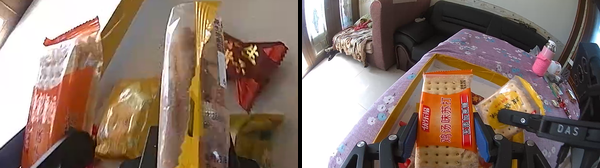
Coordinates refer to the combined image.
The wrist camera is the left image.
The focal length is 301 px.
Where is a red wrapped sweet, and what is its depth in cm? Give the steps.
Location: (254, 63)
Edges: (242, 108), (256, 42)
Size in the image = √((256 − 242)² + (108 − 42)²) = 67 px
Physical size ≈ 4.4 cm
Distance from the camera = focal length × physical size / size in the image = 301 × 4.4 / 67 = 19.8 cm
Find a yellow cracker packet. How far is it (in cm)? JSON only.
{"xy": [195, 112], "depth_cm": 7.6}
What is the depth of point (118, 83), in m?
0.26
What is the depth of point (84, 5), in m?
2.00
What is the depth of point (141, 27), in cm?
28.2
